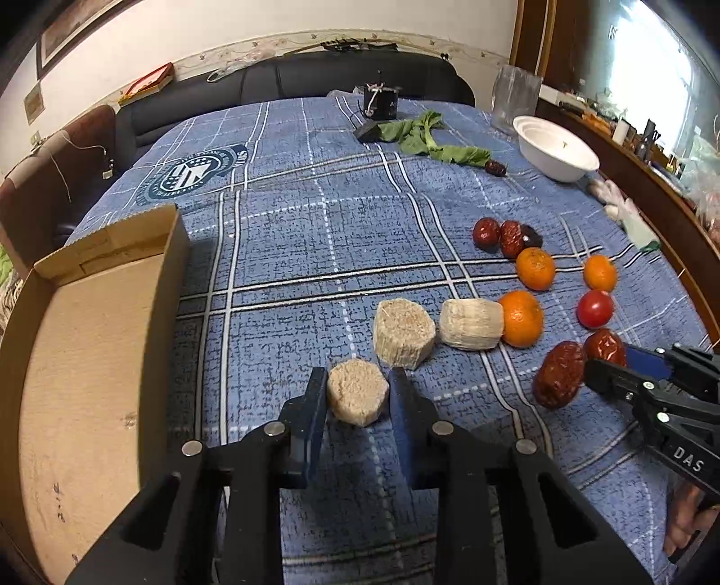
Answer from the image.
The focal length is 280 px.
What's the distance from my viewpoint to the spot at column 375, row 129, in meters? 0.300 m
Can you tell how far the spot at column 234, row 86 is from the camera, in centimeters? 84.2 cm
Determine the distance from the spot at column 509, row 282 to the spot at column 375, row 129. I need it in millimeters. 253 mm
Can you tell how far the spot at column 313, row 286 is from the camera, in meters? 0.167 m
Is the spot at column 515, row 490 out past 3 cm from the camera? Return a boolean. true
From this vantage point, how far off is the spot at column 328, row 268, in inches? 6.9 in
